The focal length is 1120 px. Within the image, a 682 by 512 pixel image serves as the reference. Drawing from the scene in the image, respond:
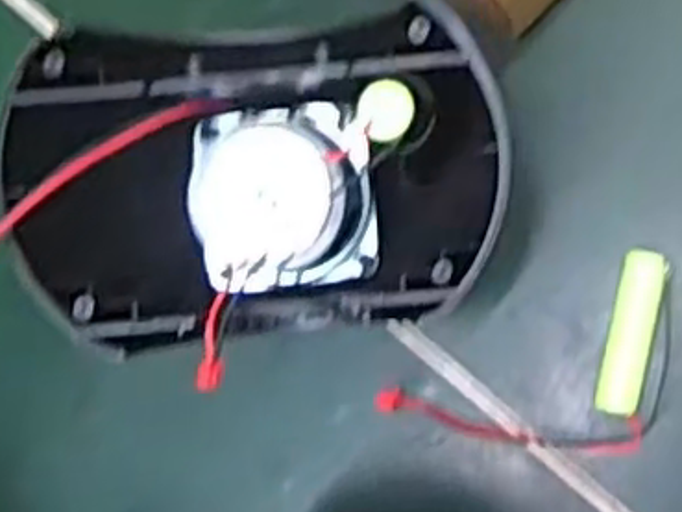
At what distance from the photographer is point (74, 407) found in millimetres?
399

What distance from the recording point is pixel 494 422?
0.354 meters

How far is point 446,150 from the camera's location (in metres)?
0.347

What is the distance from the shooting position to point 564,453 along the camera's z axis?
34.6 cm

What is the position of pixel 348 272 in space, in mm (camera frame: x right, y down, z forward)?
(3, 5, 349)

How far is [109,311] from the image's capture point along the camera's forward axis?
324 mm

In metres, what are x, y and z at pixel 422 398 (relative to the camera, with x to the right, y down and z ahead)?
(0.027, 0.046, 0.362)

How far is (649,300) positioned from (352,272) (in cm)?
9.2

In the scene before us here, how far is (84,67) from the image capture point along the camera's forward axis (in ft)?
1.056

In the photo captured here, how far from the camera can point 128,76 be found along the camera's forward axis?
0.328 m

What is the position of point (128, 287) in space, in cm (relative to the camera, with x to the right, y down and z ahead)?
(-6.1, 1.0, 35.8)

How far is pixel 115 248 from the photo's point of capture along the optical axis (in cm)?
35.6

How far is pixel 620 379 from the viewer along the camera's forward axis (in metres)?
0.332
